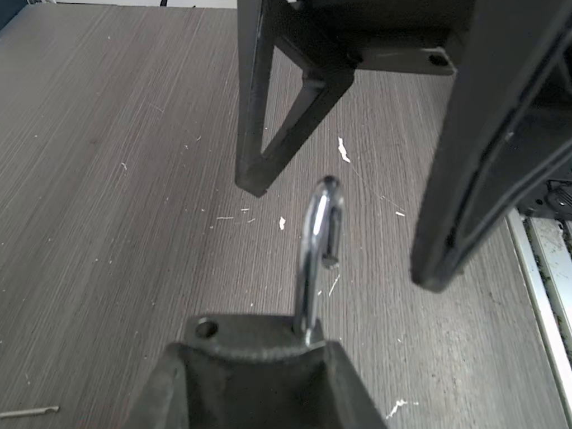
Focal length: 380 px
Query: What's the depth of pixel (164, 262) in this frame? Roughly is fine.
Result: Roughly 0.35 meters
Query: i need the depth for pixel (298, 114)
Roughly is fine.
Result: Roughly 0.17 meters
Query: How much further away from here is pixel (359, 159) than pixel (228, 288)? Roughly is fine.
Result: Roughly 0.08 meters
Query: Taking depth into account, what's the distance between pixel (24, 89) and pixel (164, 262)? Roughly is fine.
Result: Roughly 0.35 meters
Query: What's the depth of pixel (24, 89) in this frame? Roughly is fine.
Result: Roughly 0.48 meters
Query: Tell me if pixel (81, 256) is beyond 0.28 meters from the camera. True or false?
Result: True
